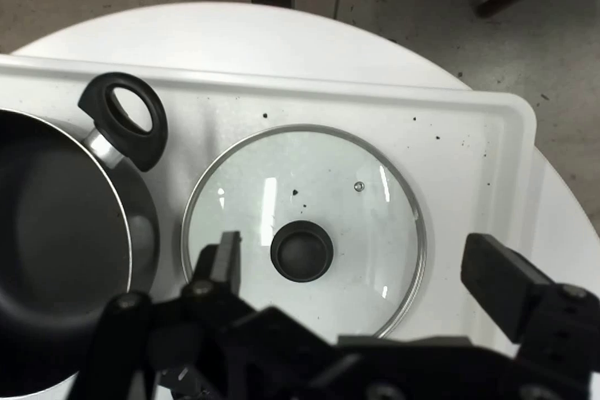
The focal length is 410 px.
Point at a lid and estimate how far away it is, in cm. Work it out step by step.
Location: (301, 188)
Opposite edges: (201, 178), (422, 272)
Apparent size = √((422 - 201)² + (272 - 178)²) = 240 px
True size ≈ 24.3 cm
Depth = focal length × true size / apparent size = 410 × 24.3 / 240 = 41.5 cm
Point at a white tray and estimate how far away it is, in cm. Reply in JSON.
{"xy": [454, 135], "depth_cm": 38.8}
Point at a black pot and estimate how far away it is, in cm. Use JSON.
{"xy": [39, 236], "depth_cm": 44.8}
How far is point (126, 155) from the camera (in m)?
0.351
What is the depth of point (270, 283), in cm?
43.0
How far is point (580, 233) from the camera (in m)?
0.392
